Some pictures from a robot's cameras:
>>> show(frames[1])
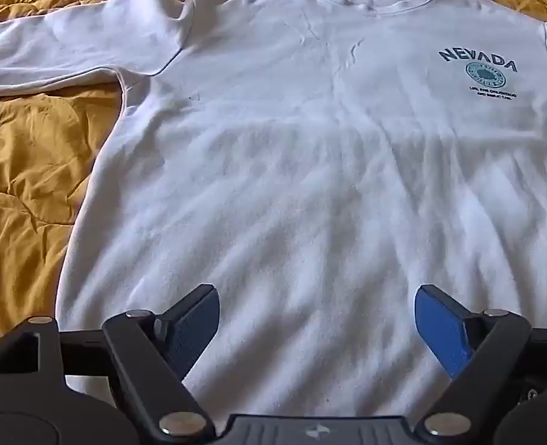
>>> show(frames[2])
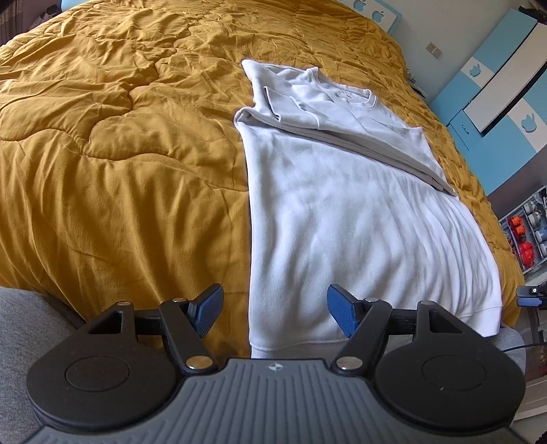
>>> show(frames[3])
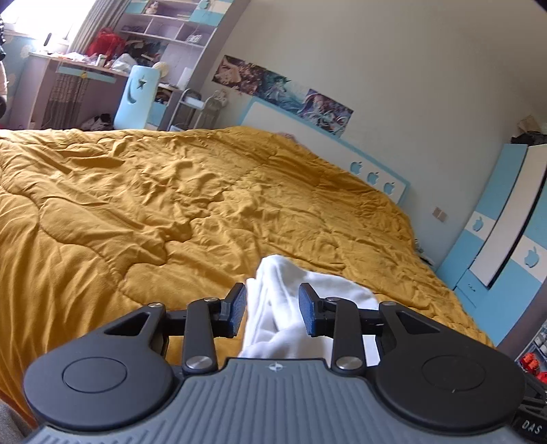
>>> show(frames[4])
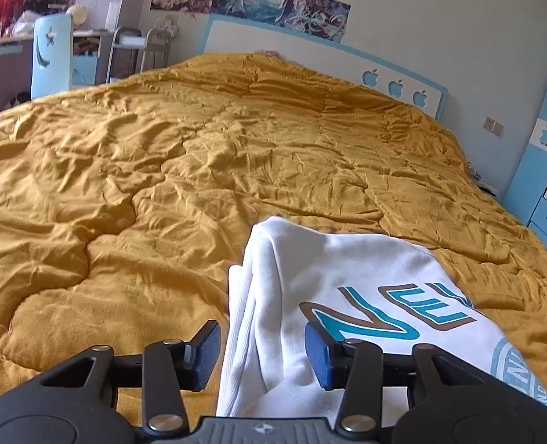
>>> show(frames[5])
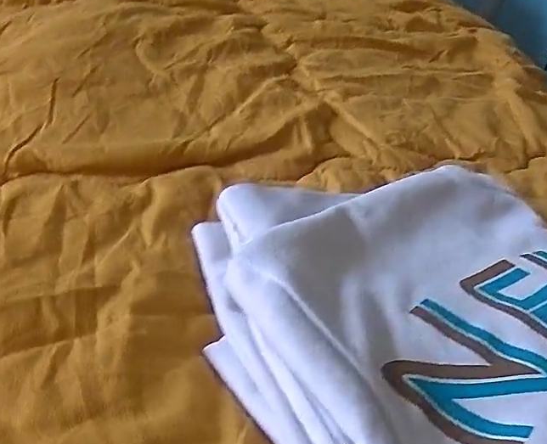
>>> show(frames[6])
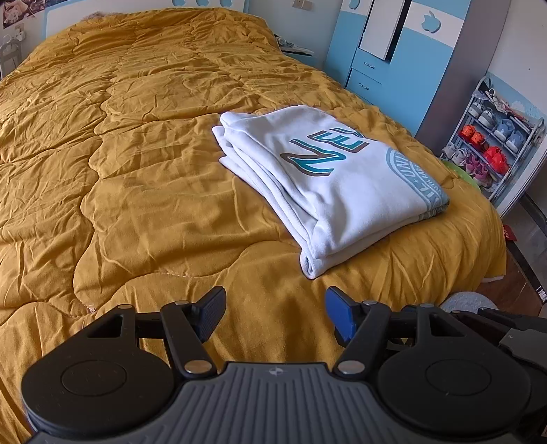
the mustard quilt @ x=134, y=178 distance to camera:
0.290 m
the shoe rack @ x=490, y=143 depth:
1.184 m
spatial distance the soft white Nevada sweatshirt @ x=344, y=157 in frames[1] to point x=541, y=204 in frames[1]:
0.156 m
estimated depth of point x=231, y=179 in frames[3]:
0.842 m
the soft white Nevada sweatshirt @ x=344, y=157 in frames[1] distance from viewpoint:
0.325 m
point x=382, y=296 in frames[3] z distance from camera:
0.536 m
